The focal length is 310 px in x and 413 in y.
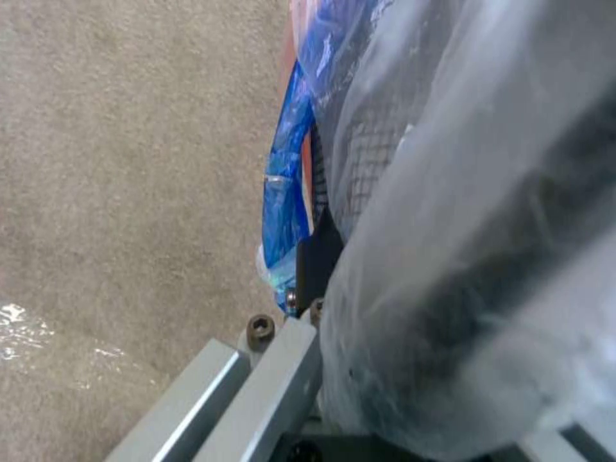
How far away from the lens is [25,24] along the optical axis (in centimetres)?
26.2

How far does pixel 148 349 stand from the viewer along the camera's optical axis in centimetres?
34.3

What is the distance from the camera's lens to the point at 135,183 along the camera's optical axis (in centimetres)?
31.1

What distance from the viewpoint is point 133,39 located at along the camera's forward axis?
296 millimetres

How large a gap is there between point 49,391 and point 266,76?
328 mm

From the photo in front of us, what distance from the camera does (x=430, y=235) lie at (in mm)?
57

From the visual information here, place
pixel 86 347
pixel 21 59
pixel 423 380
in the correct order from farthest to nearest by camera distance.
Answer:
pixel 86 347, pixel 21 59, pixel 423 380

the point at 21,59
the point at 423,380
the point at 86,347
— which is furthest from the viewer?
the point at 86,347

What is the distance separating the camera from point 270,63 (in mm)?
356

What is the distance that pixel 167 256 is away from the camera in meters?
0.34

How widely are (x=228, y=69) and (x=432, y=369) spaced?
1.093 feet

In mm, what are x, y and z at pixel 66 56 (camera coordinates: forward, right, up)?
(276, -213, 116)

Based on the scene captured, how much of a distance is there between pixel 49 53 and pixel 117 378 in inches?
9.58

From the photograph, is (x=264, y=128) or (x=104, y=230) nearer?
(x=104, y=230)

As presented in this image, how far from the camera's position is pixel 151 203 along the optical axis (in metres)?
0.32

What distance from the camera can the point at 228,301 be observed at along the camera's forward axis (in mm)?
371

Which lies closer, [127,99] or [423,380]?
[423,380]

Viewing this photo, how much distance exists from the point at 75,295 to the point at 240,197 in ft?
0.58

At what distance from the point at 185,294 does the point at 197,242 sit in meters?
0.05

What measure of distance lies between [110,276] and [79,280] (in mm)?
25

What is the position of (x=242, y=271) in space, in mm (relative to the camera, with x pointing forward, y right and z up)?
(373, -76, -36)

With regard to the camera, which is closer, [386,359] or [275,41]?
[386,359]

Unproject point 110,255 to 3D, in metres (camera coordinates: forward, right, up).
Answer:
(0.310, -0.195, -0.018)
